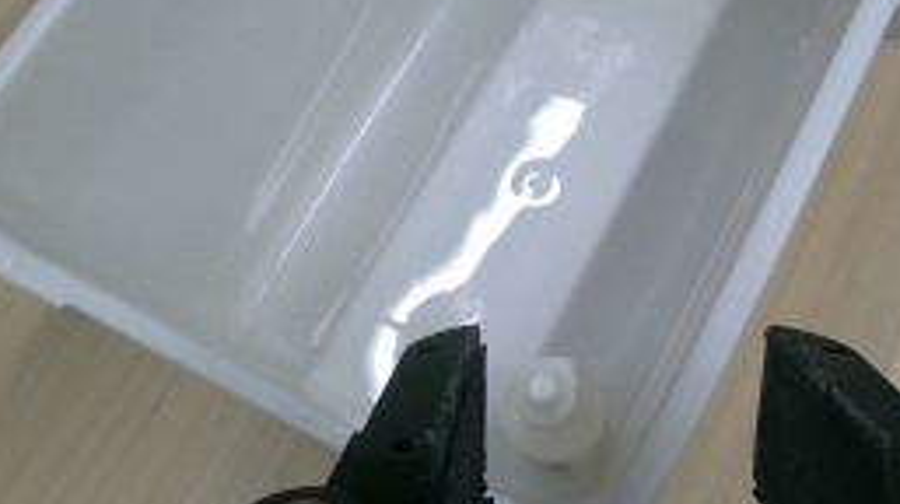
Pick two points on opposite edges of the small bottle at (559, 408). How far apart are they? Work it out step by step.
True size ≈ 3.4 cm
Edges: (514, 447), (591, 381)
Size in the image = √((591 − 514)² + (447 − 381)²) = 101 px
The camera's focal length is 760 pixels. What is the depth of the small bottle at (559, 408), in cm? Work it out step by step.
Distance = focal length × true size / size in the image = 760 × 3.4 / 101 = 25.6 cm
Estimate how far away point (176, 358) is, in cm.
15.3
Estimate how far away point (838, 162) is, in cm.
29.8
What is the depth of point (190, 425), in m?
0.285
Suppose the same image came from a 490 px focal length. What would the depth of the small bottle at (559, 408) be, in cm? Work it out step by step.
Distance = focal length × true size / size in the image = 490 × 3.4 / 101 = 16.5 cm
